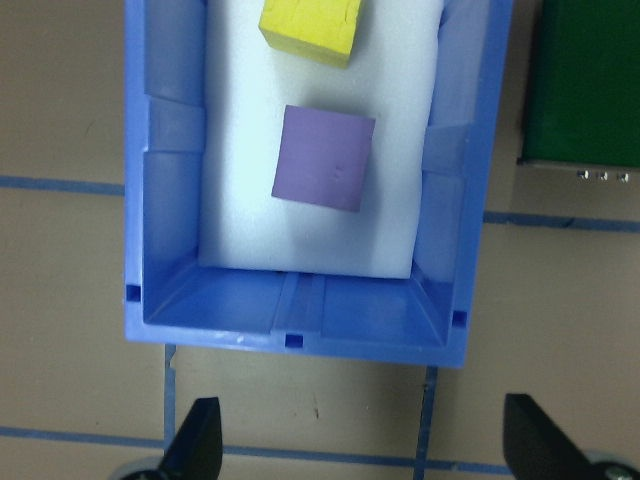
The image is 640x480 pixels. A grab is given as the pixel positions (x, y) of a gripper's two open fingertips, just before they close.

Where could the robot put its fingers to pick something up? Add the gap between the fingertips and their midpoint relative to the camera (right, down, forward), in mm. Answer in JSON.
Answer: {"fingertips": [[267, 149], [378, 169]], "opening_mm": 78, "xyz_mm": [-1, -56, 321]}

